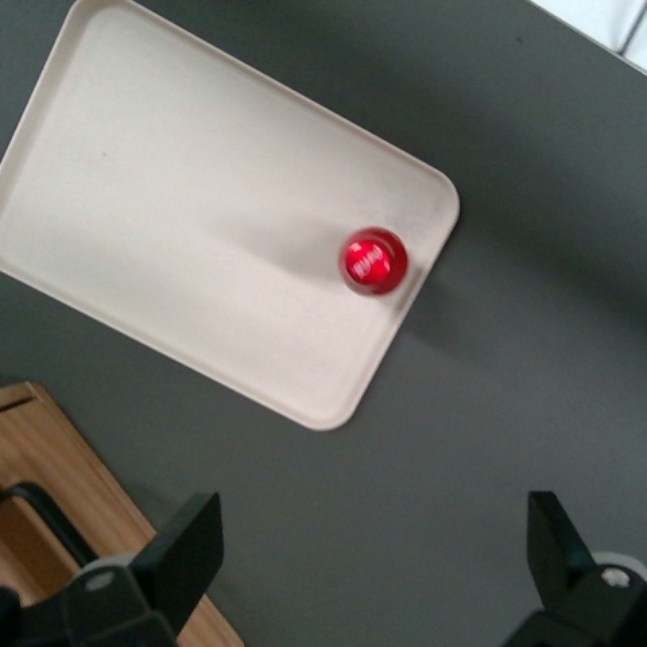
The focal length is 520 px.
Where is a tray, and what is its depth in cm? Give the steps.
Pixel: (167, 204)
Opposite edges: (23, 114), (408, 310)
Size in the image = sqrt((408 - 23)**2 + (310 - 114)**2) = 432 px
Real size ~ 38.7 cm
Distance = focal length * real size / size in the image = 520 * 38.7 / 432 = 46.6 cm
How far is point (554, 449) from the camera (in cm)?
51.6
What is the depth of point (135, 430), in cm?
49.7
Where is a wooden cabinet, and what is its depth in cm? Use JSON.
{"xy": [46, 499], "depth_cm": 37.7}
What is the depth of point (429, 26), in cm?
46.5
